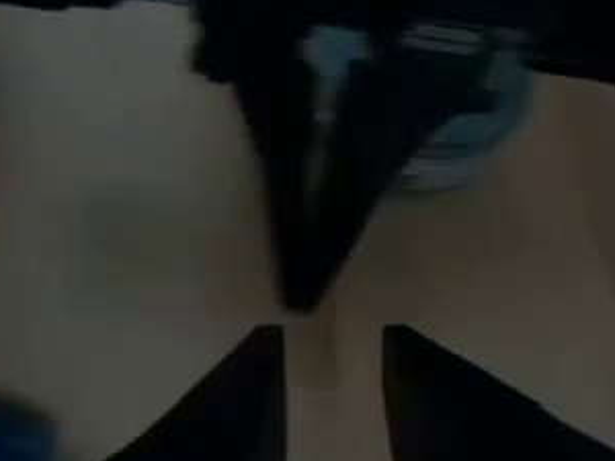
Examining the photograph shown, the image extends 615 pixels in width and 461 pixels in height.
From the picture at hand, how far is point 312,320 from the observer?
233 mm

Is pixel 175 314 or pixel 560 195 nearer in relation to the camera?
pixel 175 314

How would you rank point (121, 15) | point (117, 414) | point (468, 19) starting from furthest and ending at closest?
point (121, 15) > point (117, 414) > point (468, 19)

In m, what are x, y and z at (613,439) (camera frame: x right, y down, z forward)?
(0.106, 0.073, 0.235)

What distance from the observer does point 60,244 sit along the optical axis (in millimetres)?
227

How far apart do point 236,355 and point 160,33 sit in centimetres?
20.8

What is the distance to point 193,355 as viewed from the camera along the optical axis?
0.725 ft

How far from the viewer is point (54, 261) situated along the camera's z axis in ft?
0.737

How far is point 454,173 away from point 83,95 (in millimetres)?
143

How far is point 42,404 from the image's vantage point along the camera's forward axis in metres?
0.206

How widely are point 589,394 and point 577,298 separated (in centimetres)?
3.6

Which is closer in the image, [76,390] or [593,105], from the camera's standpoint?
[76,390]

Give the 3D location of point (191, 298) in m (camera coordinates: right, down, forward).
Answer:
(-0.040, 0.023, 0.228)

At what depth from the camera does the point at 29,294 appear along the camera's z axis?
8.62 inches

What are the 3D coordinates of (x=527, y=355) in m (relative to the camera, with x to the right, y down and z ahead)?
(0.078, 0.045, 0.242)

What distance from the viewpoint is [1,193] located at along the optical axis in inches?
9.08

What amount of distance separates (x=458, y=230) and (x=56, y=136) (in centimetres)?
15.4

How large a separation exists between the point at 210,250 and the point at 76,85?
0.085 m

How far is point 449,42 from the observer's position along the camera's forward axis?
0.153 metres

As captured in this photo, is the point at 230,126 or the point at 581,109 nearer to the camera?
the point at 230,126

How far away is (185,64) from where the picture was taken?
26.5cm

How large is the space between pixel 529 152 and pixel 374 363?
4.45 inches

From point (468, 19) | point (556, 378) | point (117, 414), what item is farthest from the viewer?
point (556, 378)
